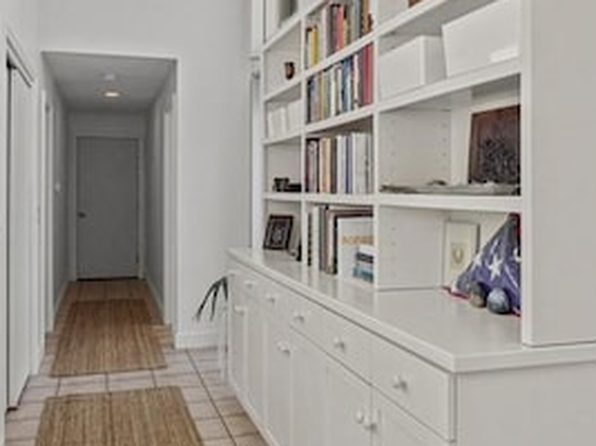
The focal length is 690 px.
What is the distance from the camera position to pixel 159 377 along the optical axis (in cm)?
442

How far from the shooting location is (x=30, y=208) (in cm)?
436

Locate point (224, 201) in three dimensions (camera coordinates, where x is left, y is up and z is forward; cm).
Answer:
(56, 17, 527)

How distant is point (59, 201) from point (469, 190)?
6490 mm

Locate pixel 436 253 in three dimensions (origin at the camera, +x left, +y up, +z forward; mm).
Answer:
(-486, -101, 2419)

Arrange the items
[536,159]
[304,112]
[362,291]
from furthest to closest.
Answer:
[304,112] > [362,291] > [536,159]

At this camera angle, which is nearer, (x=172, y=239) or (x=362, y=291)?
(x=362, y=291)

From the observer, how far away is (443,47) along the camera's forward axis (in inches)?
81.0

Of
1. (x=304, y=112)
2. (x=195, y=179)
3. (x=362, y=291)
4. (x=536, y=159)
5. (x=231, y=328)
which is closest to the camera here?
(x=536, y=159)

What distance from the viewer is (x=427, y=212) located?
94.5 inches

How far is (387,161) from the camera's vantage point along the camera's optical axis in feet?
7.77

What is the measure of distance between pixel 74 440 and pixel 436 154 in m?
2.22

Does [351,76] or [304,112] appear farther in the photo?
[304,112]

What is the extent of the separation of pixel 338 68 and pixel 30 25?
7.94 feet

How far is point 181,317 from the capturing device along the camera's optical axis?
5.20 m

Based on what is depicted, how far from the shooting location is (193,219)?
5.21 meters

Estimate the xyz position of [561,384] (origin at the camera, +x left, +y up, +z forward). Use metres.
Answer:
(-0.60, -0.36, 1.58)

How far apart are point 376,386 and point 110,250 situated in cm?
774

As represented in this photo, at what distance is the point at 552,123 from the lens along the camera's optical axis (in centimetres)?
156

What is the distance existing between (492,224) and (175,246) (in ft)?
11.8

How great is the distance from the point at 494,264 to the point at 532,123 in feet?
1.81

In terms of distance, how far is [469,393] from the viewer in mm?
1509

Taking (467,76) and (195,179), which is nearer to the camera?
(467,76)
